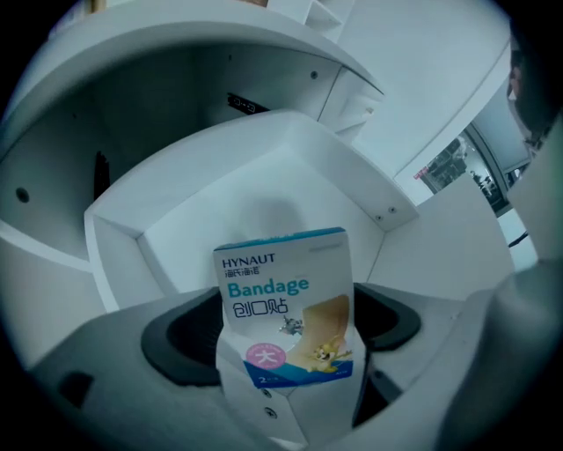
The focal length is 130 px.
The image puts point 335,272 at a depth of 90 millimetres.
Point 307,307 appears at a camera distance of 88 millimetres.
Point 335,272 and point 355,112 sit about 418 millimetres from each other.
